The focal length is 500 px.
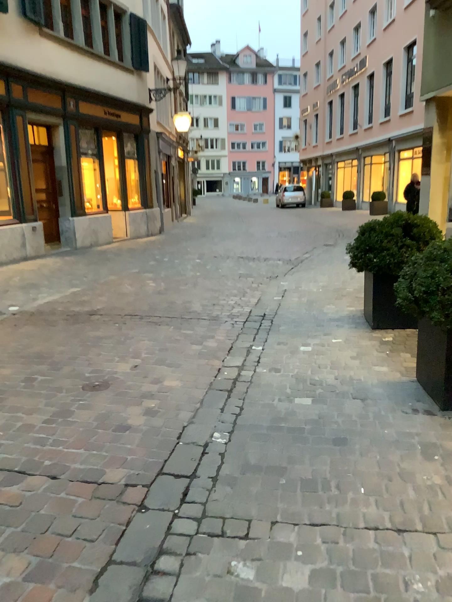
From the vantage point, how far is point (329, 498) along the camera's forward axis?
2.05 m

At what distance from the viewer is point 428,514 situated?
191cm

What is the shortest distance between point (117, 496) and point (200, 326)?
2522 millimetres

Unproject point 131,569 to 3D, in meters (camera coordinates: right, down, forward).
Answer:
(-0.32, 0.94, 1.71)

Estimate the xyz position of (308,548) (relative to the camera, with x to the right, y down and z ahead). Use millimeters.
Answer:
(298, 907, 1784)

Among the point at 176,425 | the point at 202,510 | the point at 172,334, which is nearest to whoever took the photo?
the point at 202,510

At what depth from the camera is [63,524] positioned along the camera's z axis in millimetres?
1926

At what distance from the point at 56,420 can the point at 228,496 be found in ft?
3.75

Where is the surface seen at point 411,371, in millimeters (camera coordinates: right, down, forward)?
(1257, 519, 3355)

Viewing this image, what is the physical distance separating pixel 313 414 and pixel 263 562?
3.91 feet

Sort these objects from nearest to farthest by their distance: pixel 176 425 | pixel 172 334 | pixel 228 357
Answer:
pixel 176 425, pixel 228 357, pixel 172 334

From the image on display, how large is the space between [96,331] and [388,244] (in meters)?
2.61

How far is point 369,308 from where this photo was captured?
4.51 meters

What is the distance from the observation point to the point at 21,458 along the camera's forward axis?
7.75 ft

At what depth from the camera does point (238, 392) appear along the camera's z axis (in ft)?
10.4

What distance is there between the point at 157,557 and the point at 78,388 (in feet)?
5.31

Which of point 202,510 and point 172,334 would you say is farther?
point 172,334

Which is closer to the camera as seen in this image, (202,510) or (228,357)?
(202,510)

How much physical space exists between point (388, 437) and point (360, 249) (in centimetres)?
233

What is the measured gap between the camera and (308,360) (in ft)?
12.1

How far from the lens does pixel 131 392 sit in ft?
10.3

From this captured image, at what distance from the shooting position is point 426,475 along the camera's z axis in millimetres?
2172
